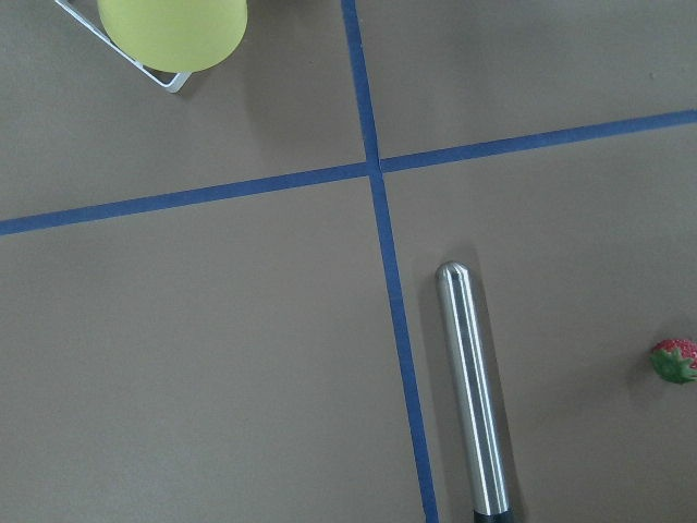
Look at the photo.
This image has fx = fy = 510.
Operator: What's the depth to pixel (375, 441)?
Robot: about 35.9 centimetres
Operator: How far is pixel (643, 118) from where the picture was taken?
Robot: about 35.7 centimetres
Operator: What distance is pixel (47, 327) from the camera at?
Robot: about 34.9 centimetres
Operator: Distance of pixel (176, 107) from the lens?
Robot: about 34.6 centimetres
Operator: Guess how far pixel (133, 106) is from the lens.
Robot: about 34.5 centimetres
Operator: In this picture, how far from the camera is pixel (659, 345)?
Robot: about 35.3 centimetres
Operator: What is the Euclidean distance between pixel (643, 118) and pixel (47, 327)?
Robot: about 44.1 centimetres
